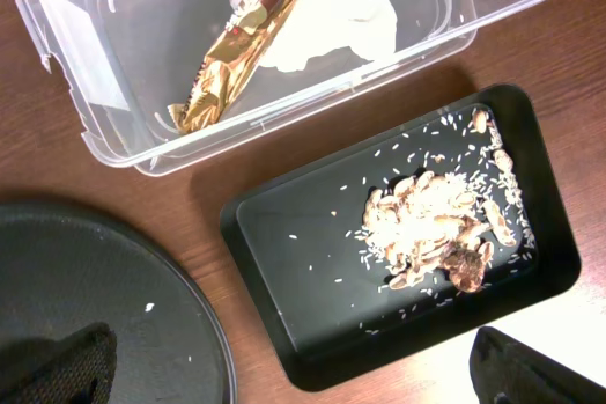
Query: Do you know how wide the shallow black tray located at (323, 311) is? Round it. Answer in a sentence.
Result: The breadth of the shallow black tray located at (323, 311) is about 19 cm.
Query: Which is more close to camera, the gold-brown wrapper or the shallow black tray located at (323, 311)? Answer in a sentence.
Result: From the camera's viewpoint, the closer of the gold-brown wrapper and the shallow black tray located at (323, 311) is the gold-brown wrapper.
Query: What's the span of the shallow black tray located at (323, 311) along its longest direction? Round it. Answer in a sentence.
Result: The longest visible dimension of the shallow black tray located at (323, 311) is 27 cm.
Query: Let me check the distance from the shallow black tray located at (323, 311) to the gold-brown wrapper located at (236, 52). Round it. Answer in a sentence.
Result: The Euclidean distance from the shallow black tray located at (323, 311) to the gold-brown wrapper located at (236, 52) measures 24 cm.
